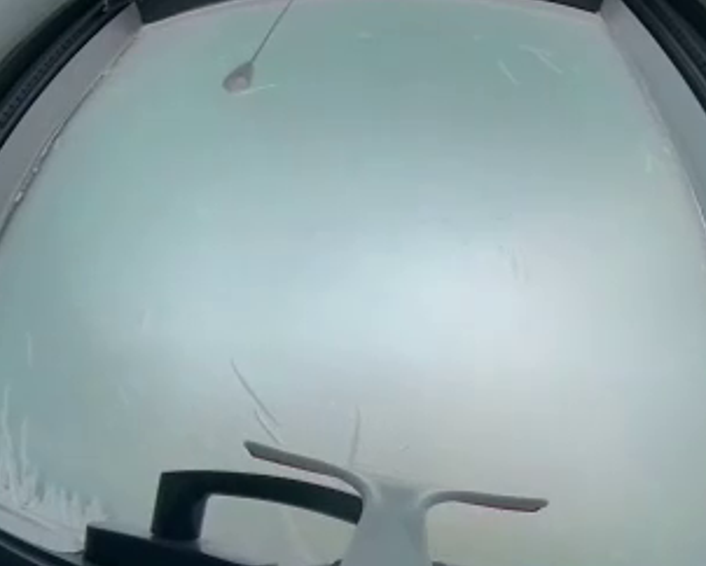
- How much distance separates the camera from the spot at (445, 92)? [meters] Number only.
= 0.351
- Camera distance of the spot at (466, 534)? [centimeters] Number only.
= 15.3
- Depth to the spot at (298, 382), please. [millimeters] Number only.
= 213
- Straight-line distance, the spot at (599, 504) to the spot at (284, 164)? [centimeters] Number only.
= 34.7
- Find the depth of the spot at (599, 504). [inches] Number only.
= 5.9
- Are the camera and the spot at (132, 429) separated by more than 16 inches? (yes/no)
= no
